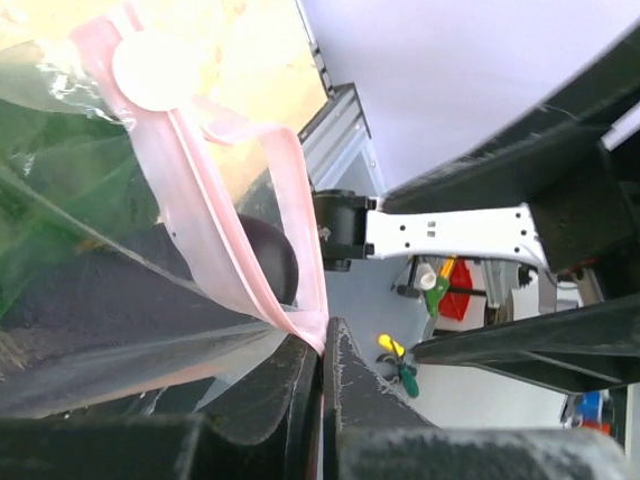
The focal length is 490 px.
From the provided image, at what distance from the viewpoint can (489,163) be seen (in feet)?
0.62

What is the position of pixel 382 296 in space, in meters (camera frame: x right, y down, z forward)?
(0.114, 0.102, 0.867)

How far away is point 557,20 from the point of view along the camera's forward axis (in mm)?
572

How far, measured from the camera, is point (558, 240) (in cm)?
20.7

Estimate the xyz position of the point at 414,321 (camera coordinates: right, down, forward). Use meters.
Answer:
(0.196, 0.168, 0.990)

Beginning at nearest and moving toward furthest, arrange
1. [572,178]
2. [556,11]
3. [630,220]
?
[630,220] < [572,178] < [556,11]

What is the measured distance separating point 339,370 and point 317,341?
2.1 centimetres

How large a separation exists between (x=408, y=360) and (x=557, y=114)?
83.6 cm

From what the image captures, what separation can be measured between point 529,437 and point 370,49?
29.27 inches

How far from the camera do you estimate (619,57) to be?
0.554ft

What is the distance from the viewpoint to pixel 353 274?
775 millimetres

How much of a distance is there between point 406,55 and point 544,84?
7.70 inches

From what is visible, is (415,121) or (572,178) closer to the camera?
(572,178)

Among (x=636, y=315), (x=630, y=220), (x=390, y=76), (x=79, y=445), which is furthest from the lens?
(x=390, y=76)

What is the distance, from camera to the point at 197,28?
51.3cm

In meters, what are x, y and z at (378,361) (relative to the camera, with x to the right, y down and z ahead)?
(0.105, 0.218, 0.862)

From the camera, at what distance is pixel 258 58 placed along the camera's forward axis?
1.939 ft

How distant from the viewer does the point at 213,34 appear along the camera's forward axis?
53.1 cm

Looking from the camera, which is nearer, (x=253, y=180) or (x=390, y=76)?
(x=253, y=180)

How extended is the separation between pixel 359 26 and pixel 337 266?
1.228 feet

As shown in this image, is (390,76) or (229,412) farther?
(390,76)

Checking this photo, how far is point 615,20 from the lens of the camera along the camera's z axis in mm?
542

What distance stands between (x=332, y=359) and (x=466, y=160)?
0.405ft
